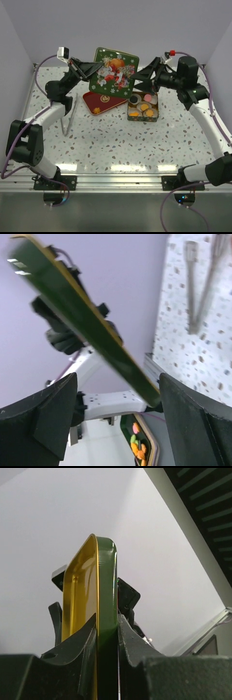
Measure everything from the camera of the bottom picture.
[request] Along the viewing direction, how far away is the spot at pixel (x=217, y=575), in centimeters? Number only.
[reply] 257.2
[request] Along the viewing direction, how far away is the spot at pixel (x=33, y=501), in centimeters? Number only.
[reply] 72.5
[request] Along the viewing direction, how far away is the lid at (x=106, y=579), in centimeters? Number only.
[reply] 11.7
[request] Along the viewing direction, how far away is the spot at pixel (x=152, y=604), in centimeters? Number only.
[reply] 86.8
[request] Along the viewing direction, how far away is the spot at pixel (x=203, y=553), in centimeters? Number only.
[reply] 248.3
